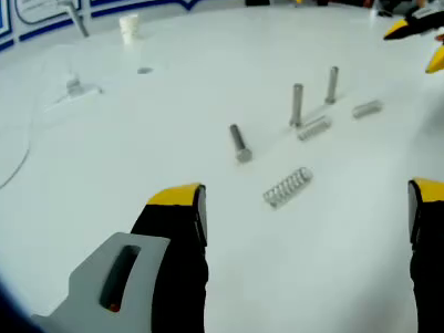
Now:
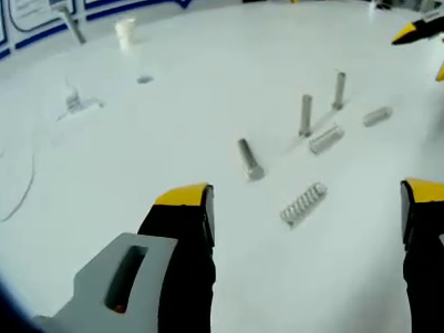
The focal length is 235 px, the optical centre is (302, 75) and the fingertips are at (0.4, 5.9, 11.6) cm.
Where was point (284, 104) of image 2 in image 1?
[276, 98]
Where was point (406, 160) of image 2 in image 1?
[396, 152]
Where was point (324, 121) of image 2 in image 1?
[316, 113]
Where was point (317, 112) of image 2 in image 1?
[308, 104]
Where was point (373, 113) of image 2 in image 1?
[364, 106]
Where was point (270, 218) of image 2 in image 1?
[256, 200]
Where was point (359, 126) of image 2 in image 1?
[349, 118]
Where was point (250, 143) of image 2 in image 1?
[241, 128]
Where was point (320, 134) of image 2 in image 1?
[309, 123]
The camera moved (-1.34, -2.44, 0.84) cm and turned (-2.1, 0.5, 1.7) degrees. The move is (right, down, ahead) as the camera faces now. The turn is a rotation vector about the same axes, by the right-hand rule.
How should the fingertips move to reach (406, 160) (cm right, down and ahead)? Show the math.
Match in image 1: (396, 152)
Lens distortion: too large to triangulate
Estimated depth: about 25.6 cm
Right of the camera: about 12.9 cm
Down from the camera: about 10.6 cm
Offset = (right, down, depth) - fingertips = (12.9, 10.6, 25.6) - (0.4, 5.9, 11.6) = (12.5, 4.7, 14.0) cm
Between the fingers? no
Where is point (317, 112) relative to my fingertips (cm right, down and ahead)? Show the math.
Match in image 1: (308, 104)
Lens distortion: small
With the camera's turn undone = (308, 104) rotated by (2.1, -0.5, -1.7) degrees = (307, 95)
Shift in y = 95 - 112 = -17 px
Pixels from centre = 95 - 75 = 20 px
Depth = (focal length * move down - pixels from centre * move ahead) / shift = (235 * (-2.44) - 20 * 0.84) / (-17) = (-573.4 - 16.8) / (-17) = -590.2 / (-17) = 34.7 cm
Right of the camera = (x - centre x) * depth / focal length = (317 - 302) * 34.7 / 235 = 2.2 cm
Down from the camera = (y - centre y) * depth / focal length = (112 - 75) * 34.7 / 235 = 5.5 cm
Offset = (right, down, depth) - fingertips = (2.2, 5.5, 34.7) - (0.4, 5.9, 11.6) = (1.8, -0.4, 23.1) cm
Between the fingers? no
